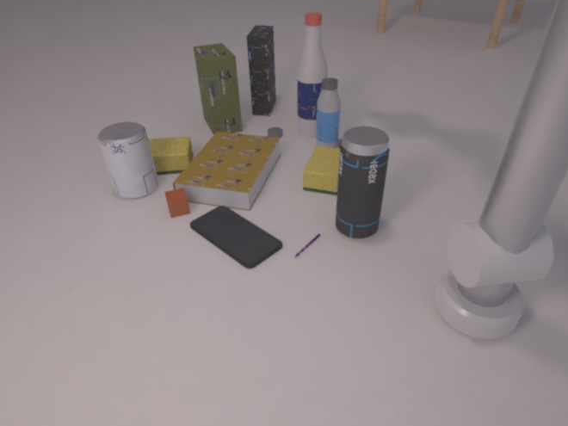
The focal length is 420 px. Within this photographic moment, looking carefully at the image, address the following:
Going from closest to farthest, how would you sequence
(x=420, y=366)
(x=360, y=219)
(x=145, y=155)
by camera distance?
(x=420, y=366) < (x=360, y=219) < (x=145, y=155)

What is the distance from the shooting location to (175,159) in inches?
30.15

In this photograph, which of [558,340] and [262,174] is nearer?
[558,340]

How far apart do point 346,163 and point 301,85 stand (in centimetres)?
33.3

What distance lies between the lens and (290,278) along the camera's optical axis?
0.562 metres

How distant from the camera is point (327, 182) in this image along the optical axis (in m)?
0.703

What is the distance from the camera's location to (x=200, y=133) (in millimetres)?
913

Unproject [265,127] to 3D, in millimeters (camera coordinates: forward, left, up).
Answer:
(930, 40, 187)

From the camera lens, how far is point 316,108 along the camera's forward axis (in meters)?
0.847

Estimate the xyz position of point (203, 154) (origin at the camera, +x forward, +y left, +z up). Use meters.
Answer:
(0.766, 0.145, 0.106)

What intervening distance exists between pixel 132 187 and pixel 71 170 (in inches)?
7.14

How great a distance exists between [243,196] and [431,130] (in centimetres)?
46.7

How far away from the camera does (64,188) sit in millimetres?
754

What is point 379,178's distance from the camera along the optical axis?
0.560m

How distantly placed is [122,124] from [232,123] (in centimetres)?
25.6

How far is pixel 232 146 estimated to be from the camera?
78.7cm
